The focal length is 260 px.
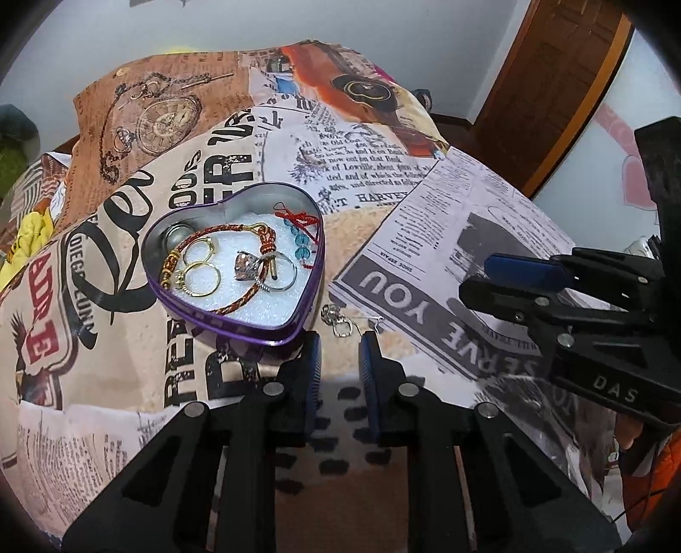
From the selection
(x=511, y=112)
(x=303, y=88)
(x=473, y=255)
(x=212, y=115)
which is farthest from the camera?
(x=511, y=112)

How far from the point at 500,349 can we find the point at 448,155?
0.235 meters

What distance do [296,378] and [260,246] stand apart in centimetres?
7.2

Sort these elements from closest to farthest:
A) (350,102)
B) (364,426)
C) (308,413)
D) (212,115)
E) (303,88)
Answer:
1. (308,413)
2. (364,426)
3. (212,115)
4. (303,88)
5. (350,102)

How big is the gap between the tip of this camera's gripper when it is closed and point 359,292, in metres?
0.033

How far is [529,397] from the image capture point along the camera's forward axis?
3.88 inches

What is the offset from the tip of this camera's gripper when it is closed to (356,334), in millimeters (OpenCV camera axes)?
(8, -3, 4)

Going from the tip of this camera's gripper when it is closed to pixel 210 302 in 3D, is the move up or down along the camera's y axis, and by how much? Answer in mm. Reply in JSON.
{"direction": "up", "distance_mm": 22}

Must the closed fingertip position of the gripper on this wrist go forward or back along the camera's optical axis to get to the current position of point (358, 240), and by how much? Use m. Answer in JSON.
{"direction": "forward", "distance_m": 0.042}

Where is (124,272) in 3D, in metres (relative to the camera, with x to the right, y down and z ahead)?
(-0.158, -0.001, 0.142)

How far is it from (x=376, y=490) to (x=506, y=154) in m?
2.098

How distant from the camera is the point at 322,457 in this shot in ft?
0.288

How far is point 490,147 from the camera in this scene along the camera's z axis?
1.615 meters

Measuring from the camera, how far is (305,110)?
0.307 m

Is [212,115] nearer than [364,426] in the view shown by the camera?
No

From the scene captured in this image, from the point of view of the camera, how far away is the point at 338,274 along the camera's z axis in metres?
0.157

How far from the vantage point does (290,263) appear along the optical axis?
0.123m

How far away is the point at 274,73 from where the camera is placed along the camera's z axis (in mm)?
473

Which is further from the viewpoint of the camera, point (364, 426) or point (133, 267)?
point (133, 267)

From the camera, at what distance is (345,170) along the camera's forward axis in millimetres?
212

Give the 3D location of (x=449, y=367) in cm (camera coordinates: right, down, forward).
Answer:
(5.8, 5.0, 12.5)

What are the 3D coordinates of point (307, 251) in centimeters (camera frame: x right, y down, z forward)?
(-1.6, -1.1, 12.9)

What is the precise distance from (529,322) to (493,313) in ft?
0.074

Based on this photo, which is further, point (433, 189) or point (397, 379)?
point (433, 189)

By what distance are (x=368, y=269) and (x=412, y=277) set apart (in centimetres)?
2.8

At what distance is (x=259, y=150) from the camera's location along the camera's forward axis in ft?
0.671

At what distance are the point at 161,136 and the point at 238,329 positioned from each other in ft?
1.402
